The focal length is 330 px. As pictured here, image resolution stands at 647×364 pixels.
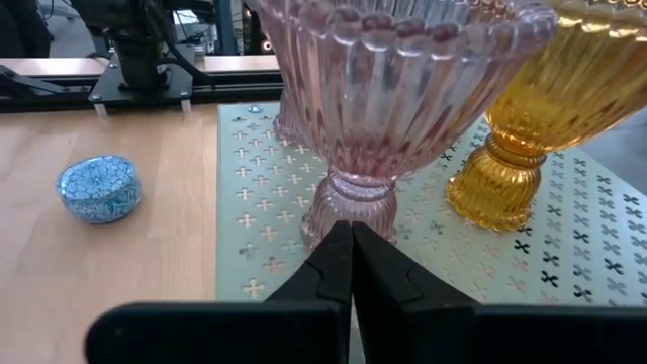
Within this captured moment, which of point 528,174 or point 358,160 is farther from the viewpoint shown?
point 528,174

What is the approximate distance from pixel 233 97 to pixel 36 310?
0.343 m

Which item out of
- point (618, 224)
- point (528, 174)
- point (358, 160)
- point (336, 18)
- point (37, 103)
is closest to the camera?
point (336, 18)

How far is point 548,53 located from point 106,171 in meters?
0.327

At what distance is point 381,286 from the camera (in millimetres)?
68

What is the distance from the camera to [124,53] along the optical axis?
1.369 feet

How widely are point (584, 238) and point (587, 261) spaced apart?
0.015 meters

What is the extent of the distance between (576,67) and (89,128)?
480 mm

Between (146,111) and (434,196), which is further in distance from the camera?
(146,111)

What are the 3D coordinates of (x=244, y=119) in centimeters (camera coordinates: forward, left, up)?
(19.6, 4.7, 3.7)

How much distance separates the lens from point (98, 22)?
38.2 centimetres

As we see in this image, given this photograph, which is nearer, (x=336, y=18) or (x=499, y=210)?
(x=336, y=18)

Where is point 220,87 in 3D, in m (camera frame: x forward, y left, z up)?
(0.487, 0.150, 0.139)

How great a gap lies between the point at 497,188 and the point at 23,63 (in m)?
0.703

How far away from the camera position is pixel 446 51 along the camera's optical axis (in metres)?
0.068

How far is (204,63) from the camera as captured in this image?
58.5 cm

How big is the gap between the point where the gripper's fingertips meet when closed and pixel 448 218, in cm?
6.0

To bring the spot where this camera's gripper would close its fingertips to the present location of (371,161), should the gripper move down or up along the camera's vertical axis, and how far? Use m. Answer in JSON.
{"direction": "up", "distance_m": 0.024}

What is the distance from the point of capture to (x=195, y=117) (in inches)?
17.62

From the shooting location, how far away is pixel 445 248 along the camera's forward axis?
0.133m

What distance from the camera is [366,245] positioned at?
8.5 cm

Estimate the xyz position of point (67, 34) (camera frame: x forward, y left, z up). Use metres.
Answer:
(2.684, 2.107, 1.208)

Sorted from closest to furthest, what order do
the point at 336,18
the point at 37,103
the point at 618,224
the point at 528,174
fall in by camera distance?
1. the point at 336,18
2. the point at 528,174
3. the point at 618,224
4. the point at 37,103

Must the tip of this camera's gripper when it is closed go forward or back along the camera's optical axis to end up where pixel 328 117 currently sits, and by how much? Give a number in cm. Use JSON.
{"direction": "back", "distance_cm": 2.2}

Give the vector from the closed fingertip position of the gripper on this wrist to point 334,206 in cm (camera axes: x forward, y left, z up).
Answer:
(0.5, 0.6, 1.0)

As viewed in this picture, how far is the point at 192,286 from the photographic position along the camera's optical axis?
0.256 meters
